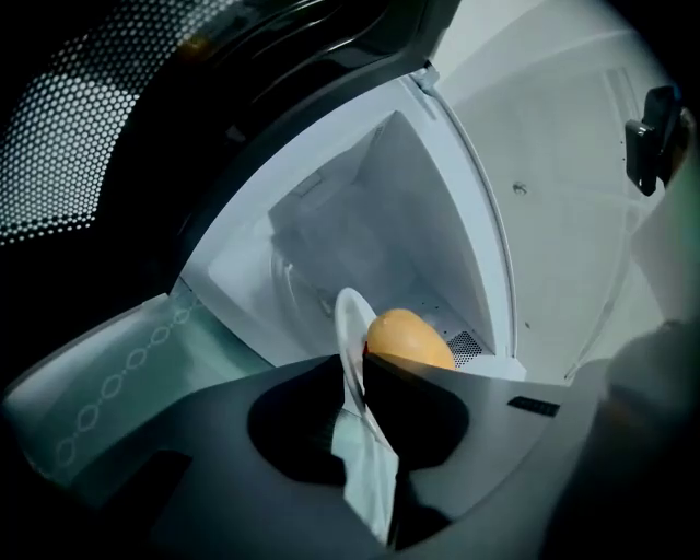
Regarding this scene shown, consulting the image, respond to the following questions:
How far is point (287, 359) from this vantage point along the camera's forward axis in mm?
161

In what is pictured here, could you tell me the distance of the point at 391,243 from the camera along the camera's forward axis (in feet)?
1.24

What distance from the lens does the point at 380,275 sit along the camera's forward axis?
1.343 ft

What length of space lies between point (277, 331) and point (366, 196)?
31.0 cm

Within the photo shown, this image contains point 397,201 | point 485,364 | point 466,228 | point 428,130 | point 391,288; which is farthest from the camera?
point 391,288

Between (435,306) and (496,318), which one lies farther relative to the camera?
(435,306)

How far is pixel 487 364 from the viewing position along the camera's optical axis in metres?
0.18

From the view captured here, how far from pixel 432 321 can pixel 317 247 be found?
0.29m

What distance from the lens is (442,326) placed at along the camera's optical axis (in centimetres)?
26.7

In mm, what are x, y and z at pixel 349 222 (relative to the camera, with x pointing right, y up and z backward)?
(-5, 123, -358)

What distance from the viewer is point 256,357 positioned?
157mm

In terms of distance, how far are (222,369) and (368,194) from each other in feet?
1.22

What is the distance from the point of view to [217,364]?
0.389ft

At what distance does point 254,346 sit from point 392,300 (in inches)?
13.44

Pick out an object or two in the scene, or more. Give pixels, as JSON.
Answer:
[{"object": "plate", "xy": [348, 327]}]

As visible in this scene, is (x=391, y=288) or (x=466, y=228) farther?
(x=391, y=288)

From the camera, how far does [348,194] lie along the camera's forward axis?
33.3 cm

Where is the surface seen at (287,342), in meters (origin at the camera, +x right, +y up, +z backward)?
(-0.069, -0.070, -0.165)
